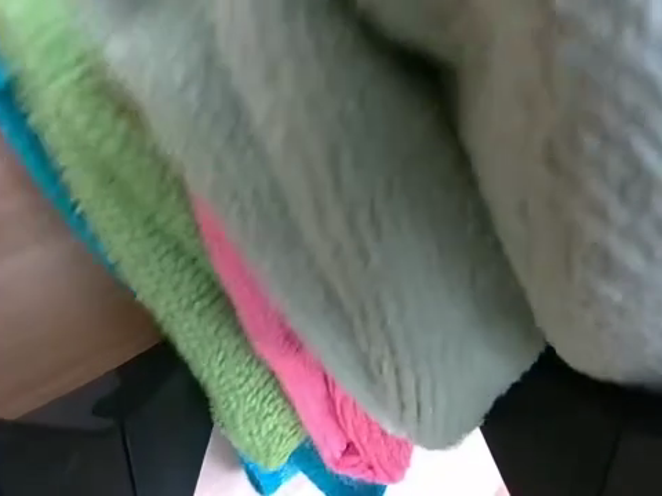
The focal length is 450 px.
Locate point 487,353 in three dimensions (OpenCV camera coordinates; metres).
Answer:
(0.024, 0.016, 0.072)

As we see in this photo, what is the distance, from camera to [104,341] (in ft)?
0.28

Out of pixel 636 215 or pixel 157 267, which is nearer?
pixel 636 215

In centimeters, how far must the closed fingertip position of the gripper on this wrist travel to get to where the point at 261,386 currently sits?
3.0

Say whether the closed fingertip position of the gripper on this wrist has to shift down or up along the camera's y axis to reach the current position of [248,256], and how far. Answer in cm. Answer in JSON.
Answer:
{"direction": "up", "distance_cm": 1.9}

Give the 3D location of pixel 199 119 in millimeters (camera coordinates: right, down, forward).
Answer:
(-19, -19, 63)

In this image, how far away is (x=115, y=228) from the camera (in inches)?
2.95

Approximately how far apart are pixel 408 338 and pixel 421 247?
0.01m

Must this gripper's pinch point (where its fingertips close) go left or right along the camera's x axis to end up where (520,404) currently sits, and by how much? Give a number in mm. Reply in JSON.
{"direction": "right", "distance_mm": 32}

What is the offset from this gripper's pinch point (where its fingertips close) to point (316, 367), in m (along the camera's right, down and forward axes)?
(-0.004, 0.001, -0.029)

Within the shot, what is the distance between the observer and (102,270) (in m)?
0.09

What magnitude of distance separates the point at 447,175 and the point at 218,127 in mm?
33

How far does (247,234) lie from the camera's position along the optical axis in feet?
0.23

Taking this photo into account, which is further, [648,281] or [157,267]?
[157,267]

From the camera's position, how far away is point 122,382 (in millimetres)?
66

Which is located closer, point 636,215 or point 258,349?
point 636,215

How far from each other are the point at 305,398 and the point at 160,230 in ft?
0.13

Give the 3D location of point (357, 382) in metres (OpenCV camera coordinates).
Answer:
(0.004, 0.022, 0.073)

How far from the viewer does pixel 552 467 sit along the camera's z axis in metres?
0.07

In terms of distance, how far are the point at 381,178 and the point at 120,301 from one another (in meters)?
0.06

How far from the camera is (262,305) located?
0.08m

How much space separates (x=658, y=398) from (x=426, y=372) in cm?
3.1

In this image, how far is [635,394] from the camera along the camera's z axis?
0.07 m

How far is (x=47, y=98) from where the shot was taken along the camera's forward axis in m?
0.07

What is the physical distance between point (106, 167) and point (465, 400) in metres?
0.07
